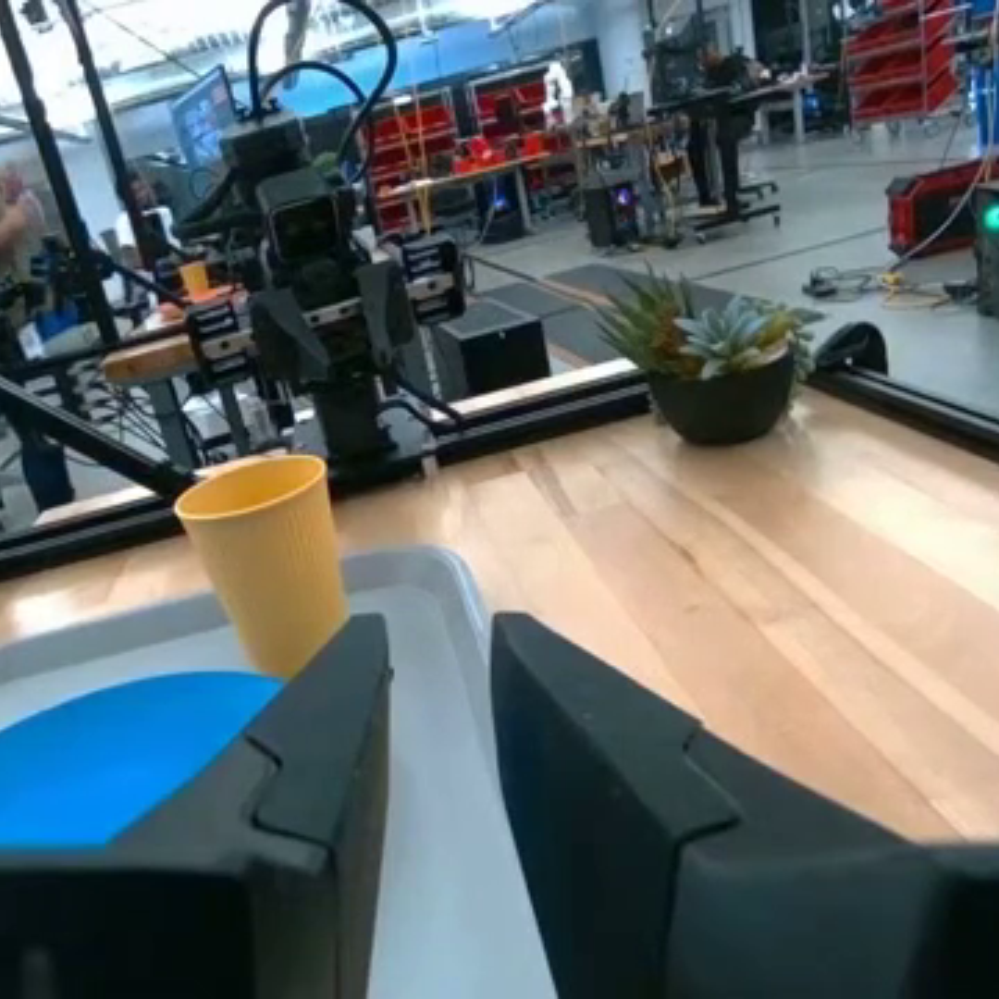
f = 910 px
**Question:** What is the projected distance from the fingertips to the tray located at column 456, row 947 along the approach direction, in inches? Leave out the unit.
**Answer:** 5.9

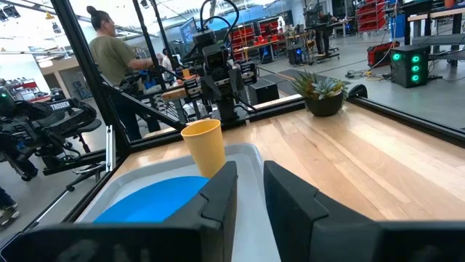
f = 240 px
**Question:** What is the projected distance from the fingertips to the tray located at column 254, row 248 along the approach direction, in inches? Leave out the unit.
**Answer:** 5.9

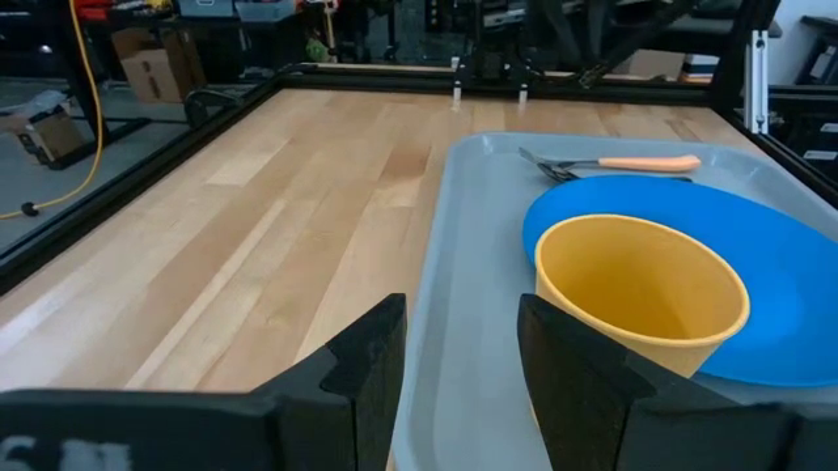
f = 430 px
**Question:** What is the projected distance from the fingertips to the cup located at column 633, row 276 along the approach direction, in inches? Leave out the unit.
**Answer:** 3.7

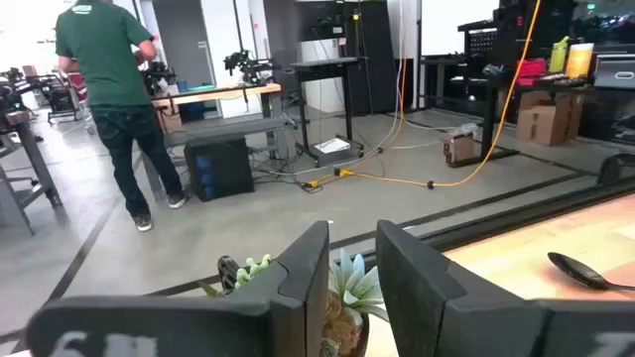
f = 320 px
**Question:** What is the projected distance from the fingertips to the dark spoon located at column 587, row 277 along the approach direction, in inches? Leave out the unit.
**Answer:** 6.4

